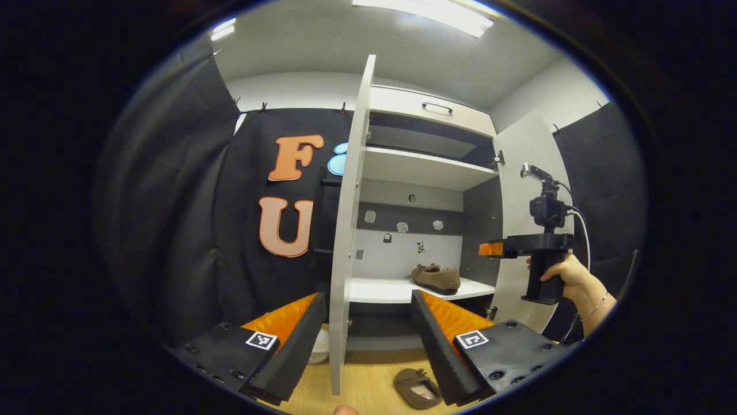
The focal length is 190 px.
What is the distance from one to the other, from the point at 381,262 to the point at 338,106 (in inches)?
43.12

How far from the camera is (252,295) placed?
0.759 meters

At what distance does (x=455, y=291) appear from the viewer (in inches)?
17.80

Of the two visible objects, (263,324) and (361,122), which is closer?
(263,324)

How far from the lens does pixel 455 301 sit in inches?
22.21

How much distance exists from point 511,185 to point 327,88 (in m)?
2.278

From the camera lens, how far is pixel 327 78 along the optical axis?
177.5cm

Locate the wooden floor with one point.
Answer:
[369, 380]

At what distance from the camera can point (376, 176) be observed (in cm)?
74.4

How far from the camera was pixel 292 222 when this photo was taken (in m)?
0.797

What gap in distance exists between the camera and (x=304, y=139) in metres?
0.907

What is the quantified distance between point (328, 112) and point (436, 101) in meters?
0.718

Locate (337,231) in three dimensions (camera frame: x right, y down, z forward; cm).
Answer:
(-3.2, 2.5, 18.7)

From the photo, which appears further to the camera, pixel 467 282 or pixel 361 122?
pixel 467 282

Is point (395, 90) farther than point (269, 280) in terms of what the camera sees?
No

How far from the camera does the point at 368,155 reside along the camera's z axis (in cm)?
56.1

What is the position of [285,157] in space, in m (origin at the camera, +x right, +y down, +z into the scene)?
(-0.431, -0.319, 0.862)

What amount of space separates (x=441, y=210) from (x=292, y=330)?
31.86 inches
